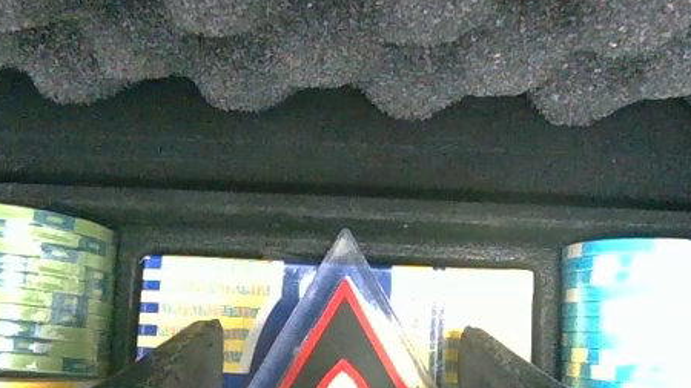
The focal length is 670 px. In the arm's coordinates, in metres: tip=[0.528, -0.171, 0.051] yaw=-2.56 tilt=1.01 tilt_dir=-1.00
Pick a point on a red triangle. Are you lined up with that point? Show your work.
Red triangle: at (343, 296)
Going straight down, the gripper lands at: (336, 339)
Offset right in the image ≈ 0.002 m
Offset up in the image ≈ 0.008 m
Image right, in the arm's axes = (cos(yaw), sin(yaw)) = (cos(-2.56), sin(-2.56)) = (-0.836, -0.549)
Image up, in the arm's axes = (-sin(yaw), cos(yaw)) = (0.549, -0.836)
Move = offset right × image right + offset up × image up = 0.002 × (-0.836, -0.549) + 0.008 × (0.549, -0.836) = (0.003, -0.008) m
Goal = tip + move = (0.528, -0.171) + (0.003, -0.008) = (0.531, -0.179) m
Length of the move = √(0.003² + (-0.008)²) = 0.009 m
Lined up (within 0.02 m)? 0.009 < 0.02, so yes
